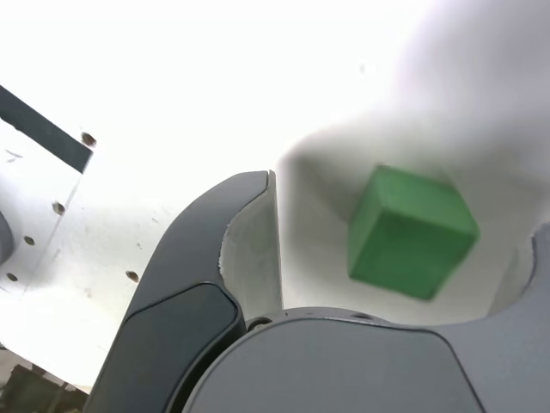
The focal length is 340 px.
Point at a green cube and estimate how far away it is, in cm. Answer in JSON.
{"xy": [412, 233], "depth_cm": 12.9}
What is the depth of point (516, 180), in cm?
15.0
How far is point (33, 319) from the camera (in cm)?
30.6
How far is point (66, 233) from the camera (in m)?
0.23
